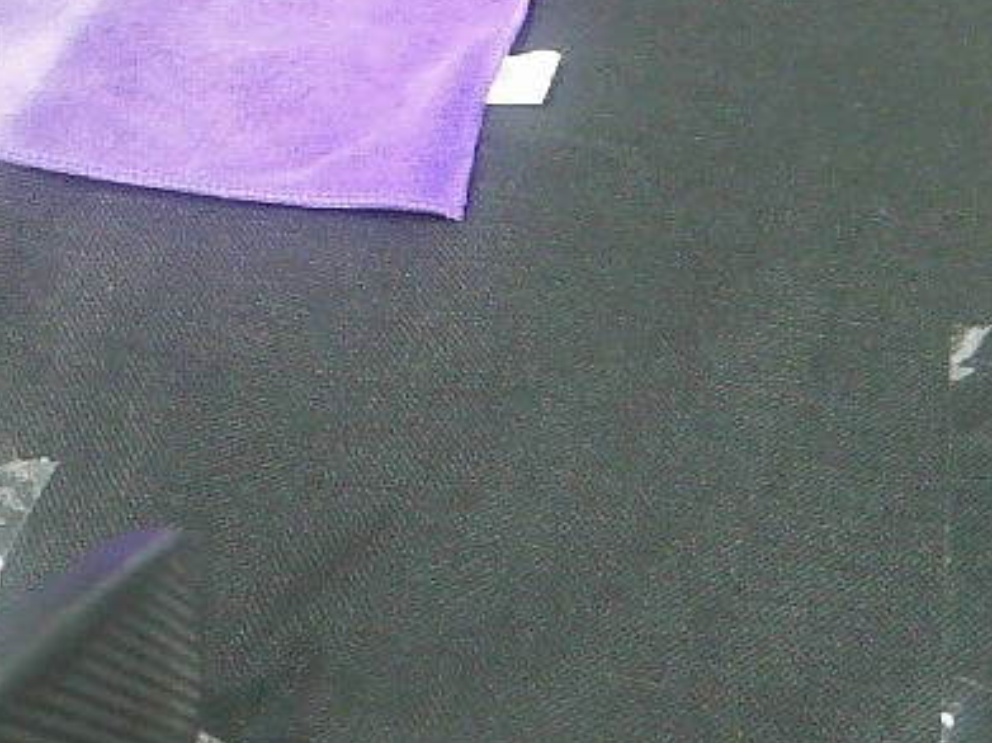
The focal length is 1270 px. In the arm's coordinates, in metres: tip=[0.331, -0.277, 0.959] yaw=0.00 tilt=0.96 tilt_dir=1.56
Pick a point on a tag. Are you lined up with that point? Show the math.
Tag: at (528, 74)
Going straight down, the gripper lands: below the image
Offset right in the image ~ -0.040 m
Offset up in the image ~ 0.271 m
Image right, in the arm's axes = (cos(yaw), sin(yaw)) = (cos(0.00), sin(0.00)) = (1.000, 0.000)
Image up, in the arm's axes = (-sin(yaw), cos(yaw)) = (0.000, 1.000)
Move = offset right * image right + offset up * image up = -0.040 * (1.000, 0.000) + 0.271 * (0.000, 1.000) = (-0.040, 0.271) m
Goal = tip + move = (0.331, -0.277) + (-0.040, 0.271) = (0.291, -0.006) m
Length of the move = sqrt((-0.040)**2 + 0.271**2) = 0.274 m
Lined up (within 0.02 m)? 0.274 >= 0.02, so no
